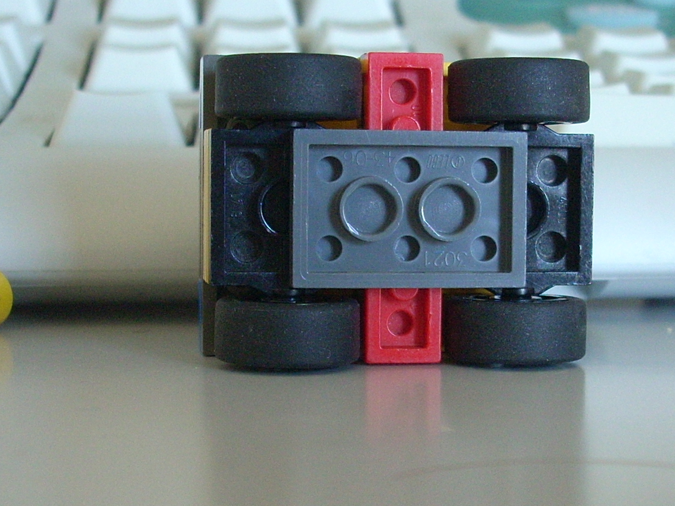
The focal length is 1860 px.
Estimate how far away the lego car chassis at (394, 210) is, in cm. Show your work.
Endpoints: (201, 210), (593, 210)
Real span ≈ 4.2 cm
Span in the image = 593 - 201 = 392 px
Depth = focal length * real span / span in the image = 1860 * 4.2 / 392 = 19.9 cm
